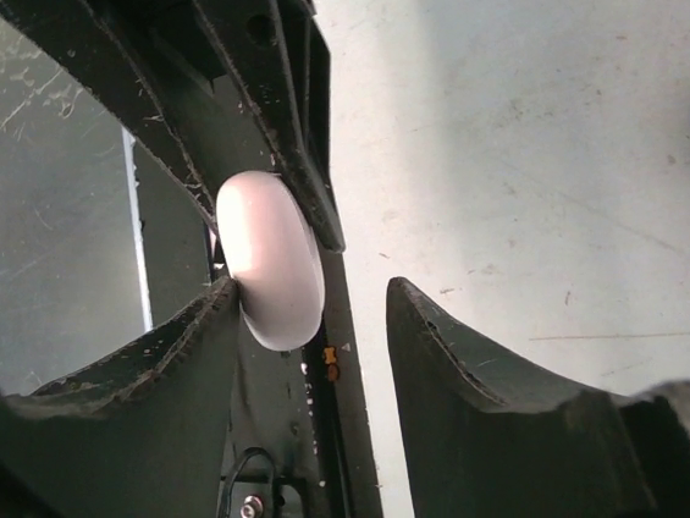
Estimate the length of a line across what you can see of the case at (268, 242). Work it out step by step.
True size: about 5.5 cm
Endpoints: (248, 171), (298, 347)
Size in the image = sqrt((298 - 248)^2 + (347 - 171)^2) = 183 px
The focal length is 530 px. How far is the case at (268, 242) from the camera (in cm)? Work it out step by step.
Depth = focal length * true size / size in the image = 530 * 5.5 / 183 = 15.9 cm
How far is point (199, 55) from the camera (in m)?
0.178
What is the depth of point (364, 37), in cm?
30.3
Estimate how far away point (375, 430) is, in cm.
29.4
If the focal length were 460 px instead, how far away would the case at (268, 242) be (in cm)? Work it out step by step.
Depth = focal length * true size / size in the image = 460 * 5.5 / 183 = 13.8 cm
